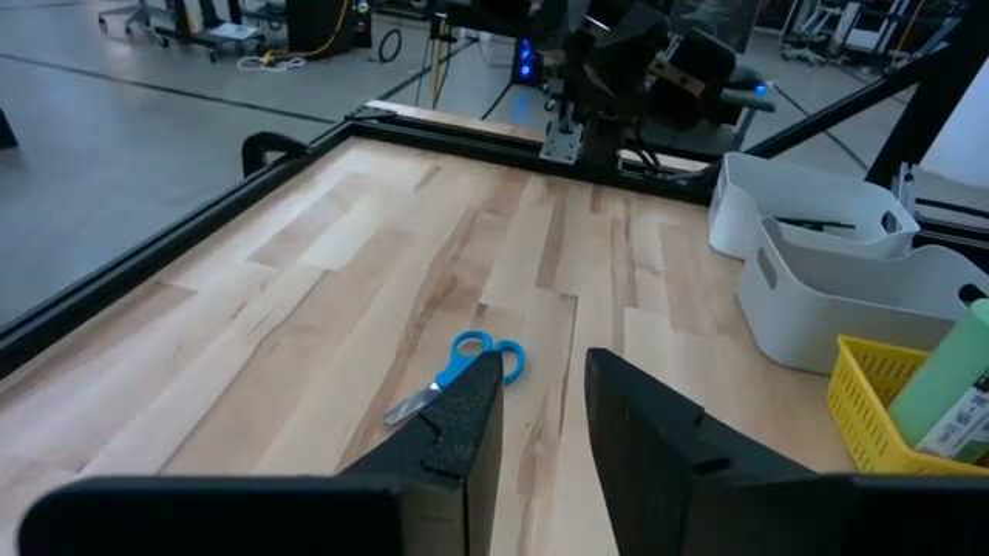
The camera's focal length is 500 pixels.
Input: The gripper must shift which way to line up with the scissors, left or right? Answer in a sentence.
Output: With respect to the fingers, the scissors is located on the left.
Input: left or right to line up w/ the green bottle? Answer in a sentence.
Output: Compared with the jaws, the green bottle is off to the right.
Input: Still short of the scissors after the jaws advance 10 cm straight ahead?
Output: yes
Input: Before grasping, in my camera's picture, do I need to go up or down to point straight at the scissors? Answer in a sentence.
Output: To line up on the scissors, the camera view shows the gripper should go down.
